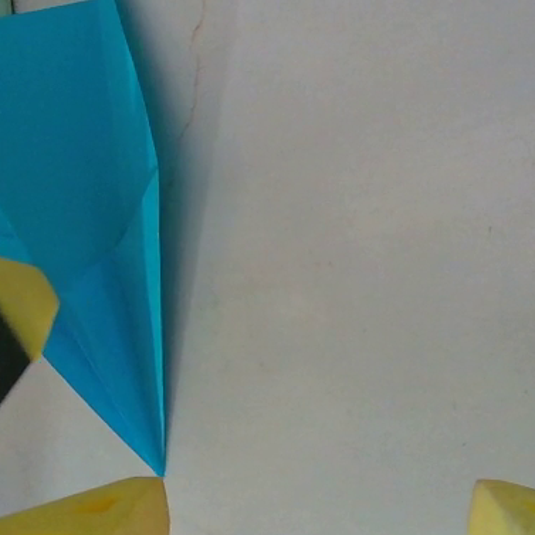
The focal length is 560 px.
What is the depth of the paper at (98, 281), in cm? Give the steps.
True span ≈ 18.9 cm
Endpoints: (8, 16), (163, 469)
Span in the image = sqrt((163 - 8)^2 + (469 - 16)^2) = 479 px
Distance from the camera = focal length * true span / span in the image = 560 * 18.9 / 479 = 22.1 cm
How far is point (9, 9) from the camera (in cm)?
26.2
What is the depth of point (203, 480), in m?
0.232
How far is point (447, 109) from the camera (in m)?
0.154
